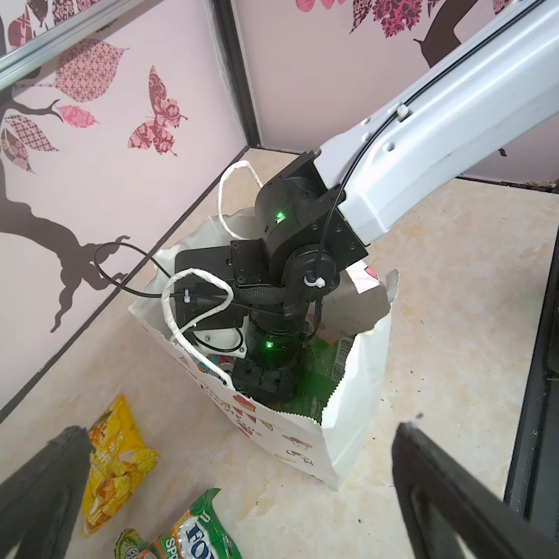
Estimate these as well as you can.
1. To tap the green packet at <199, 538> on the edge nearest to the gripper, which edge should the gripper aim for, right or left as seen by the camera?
right
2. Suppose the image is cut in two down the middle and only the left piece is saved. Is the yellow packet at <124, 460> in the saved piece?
yes
